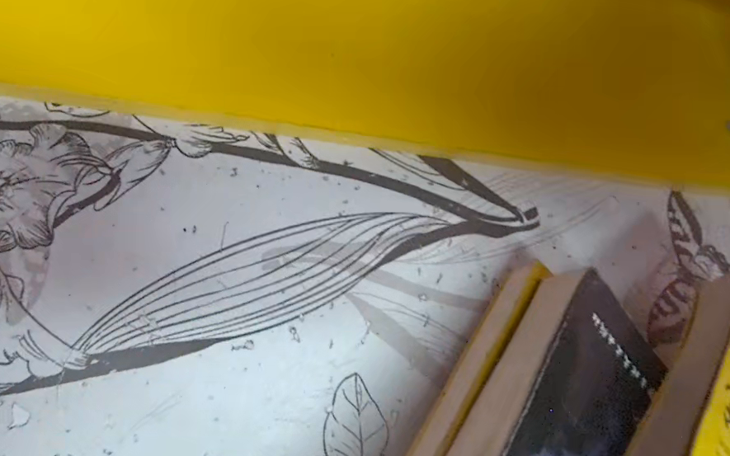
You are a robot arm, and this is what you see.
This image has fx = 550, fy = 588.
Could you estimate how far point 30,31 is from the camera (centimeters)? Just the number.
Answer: 18.9
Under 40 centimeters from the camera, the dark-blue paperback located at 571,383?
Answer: Yes.
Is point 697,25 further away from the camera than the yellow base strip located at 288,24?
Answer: Yes.
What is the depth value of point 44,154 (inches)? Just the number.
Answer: 7.6
